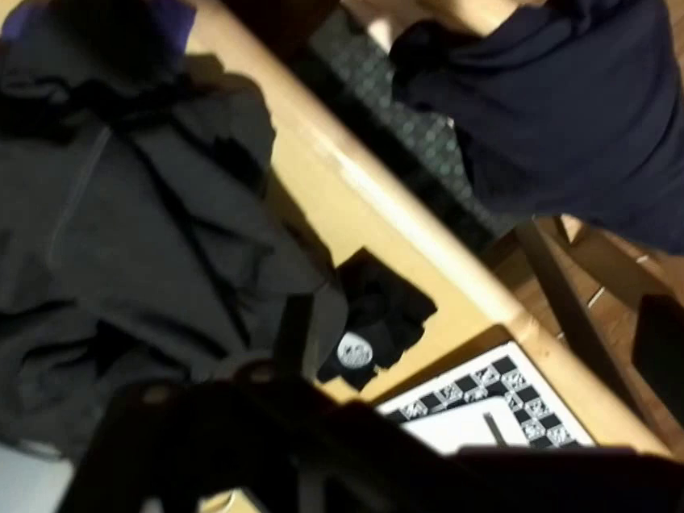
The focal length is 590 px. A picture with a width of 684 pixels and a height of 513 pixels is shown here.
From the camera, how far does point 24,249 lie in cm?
36.1

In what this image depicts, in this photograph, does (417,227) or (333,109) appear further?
(333,109)

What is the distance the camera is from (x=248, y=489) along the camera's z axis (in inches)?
4.61

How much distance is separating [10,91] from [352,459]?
36.3 cm

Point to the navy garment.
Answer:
[576,123]

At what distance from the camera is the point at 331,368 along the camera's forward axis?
523mm

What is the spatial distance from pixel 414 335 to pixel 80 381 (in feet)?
0.894

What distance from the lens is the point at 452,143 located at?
30.34 inches

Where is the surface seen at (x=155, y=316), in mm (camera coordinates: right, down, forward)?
(-108, 35, 348)

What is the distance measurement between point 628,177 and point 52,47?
339 millimetres

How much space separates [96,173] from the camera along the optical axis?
12.28 inches

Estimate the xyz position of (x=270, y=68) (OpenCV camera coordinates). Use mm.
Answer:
(-54, -143, 450)

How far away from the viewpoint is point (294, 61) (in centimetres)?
73.9

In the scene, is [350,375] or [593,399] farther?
[593,399]

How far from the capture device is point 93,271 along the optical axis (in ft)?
1.059

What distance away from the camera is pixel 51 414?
1.371 ft

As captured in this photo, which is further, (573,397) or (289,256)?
(573,397)

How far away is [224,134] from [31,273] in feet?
0.484
